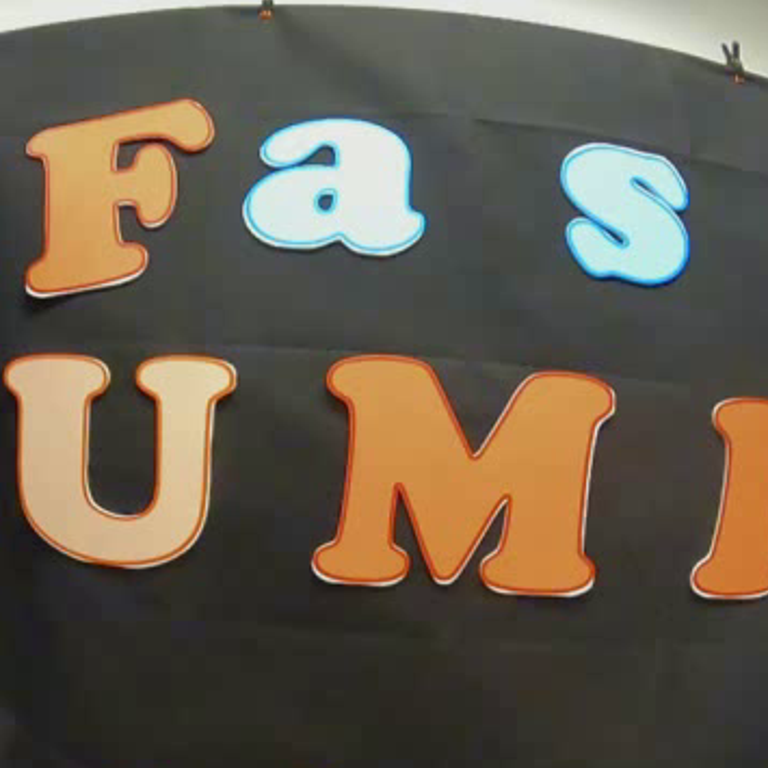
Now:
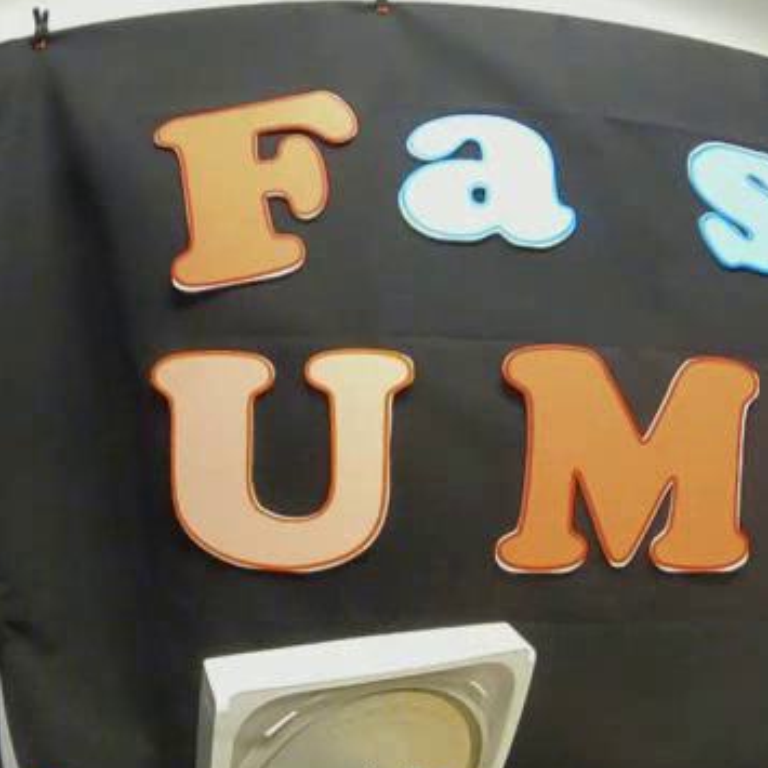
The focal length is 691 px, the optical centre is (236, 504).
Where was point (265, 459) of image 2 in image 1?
[99, 460]
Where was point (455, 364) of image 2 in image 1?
[284, 372]
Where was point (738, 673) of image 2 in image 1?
[581, 701]
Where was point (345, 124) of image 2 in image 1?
[201, 132]
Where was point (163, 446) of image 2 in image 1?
[13, 443]
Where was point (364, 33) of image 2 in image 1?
[241, 38]
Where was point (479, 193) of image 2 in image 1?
[326, 200]
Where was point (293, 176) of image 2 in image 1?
[145, 184]
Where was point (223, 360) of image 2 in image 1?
[64, 363]
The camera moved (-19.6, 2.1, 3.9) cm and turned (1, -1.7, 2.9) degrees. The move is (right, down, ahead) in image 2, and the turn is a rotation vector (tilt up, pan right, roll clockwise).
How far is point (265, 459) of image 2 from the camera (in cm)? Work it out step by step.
Match in image 1: (99, 460)
Lens distortion: small
With the camera's turn undone = (99, 460) rotated by (-1, 1.7, -2.9) degrees = (119, 479)
Shift in x = 119 - 265 = -146 px
Pixels from centre = 119 - 236 = -117 px
Depth = (focal length * move right - pixels from centre * move ahead) / shift = (691 * (-19.6) - (-117) * 3.9) / (-146) = (-13543.6 - (-456.3)) / (-146) = -13087.3 / (-146) = 89.6 cm
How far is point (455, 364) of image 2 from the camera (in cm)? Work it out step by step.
Match in image 1: (284, 372)
Lens distortion: too large to triangulate
Depth ~ 79.9 cm
